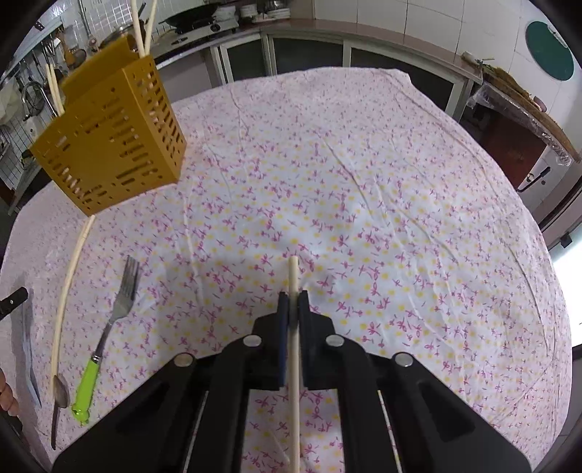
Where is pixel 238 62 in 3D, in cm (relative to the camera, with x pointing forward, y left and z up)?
(89.8, 29.0, 94.1)

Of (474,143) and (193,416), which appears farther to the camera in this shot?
(474,143)

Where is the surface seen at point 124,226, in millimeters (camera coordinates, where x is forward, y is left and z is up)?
(180, 169, 13)

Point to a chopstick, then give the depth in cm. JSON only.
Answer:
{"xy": [294, 346], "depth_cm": 11.4}

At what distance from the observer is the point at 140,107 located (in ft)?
0.42

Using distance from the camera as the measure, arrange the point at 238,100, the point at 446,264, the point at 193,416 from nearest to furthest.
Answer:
the point at 193,416 → the point at 446,264 → the point at 238,100

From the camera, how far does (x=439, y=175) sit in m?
0.18

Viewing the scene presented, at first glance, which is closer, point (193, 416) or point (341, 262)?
point (193, 416)

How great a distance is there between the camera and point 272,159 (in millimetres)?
200

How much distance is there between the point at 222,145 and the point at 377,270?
0.20m

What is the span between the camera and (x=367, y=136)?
21.0 centimetres

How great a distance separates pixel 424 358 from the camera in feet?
0.36

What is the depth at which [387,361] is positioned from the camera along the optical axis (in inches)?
2.54

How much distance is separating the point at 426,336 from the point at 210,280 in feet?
0.50

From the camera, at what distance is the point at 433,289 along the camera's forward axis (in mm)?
130

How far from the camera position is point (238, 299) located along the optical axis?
0.463 feet

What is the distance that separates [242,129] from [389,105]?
0.20 metres

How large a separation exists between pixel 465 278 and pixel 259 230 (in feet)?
0.53
